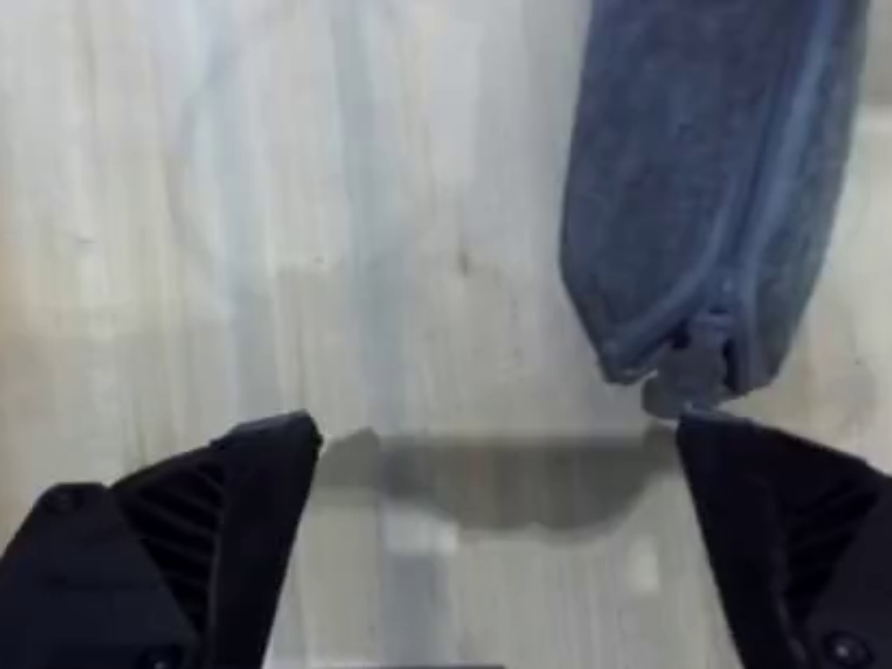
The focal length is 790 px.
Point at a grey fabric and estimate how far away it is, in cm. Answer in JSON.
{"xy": [723, 77], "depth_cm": 20.9}
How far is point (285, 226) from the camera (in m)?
0.29
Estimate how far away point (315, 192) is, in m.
0.29
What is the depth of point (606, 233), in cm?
23.6
